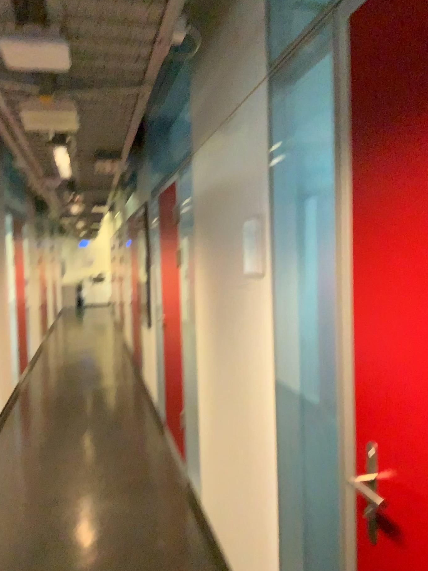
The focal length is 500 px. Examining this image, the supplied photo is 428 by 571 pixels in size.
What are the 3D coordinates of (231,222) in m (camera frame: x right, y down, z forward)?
(0.08, -0.27, 2.14)

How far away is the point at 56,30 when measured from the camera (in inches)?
65.9

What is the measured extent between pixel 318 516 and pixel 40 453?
2979mm

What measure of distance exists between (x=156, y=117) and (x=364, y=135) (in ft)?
13.5

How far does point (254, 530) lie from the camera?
1998 mm

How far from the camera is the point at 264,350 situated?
178 centimetres

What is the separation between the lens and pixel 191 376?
3170mm

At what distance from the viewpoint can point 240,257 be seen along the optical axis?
2009 mm

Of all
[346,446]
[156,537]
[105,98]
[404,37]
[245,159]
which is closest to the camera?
[404,37]

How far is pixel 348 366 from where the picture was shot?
1.20 m

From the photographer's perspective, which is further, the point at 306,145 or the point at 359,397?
the point at 306,145

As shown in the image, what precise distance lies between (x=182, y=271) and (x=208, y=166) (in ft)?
3.37

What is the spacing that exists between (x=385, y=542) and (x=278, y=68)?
1.38 metres

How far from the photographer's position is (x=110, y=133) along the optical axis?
2967 mm

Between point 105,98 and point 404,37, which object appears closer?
point 404,37

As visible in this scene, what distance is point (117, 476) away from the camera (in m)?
3.56

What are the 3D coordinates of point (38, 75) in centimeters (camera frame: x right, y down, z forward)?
(-68, -82, 192)

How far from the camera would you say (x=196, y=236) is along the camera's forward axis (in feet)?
9.49

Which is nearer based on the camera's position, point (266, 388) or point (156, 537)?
point (266, 388)

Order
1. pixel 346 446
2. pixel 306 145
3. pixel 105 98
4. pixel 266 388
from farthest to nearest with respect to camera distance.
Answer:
pixel 105 98, pixel 266 388, pixel 306 145, pixel 346 446

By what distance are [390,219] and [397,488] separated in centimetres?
55

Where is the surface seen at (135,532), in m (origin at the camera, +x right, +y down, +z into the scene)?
(-0.44, 1.39, 2.81)

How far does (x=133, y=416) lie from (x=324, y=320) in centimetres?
358
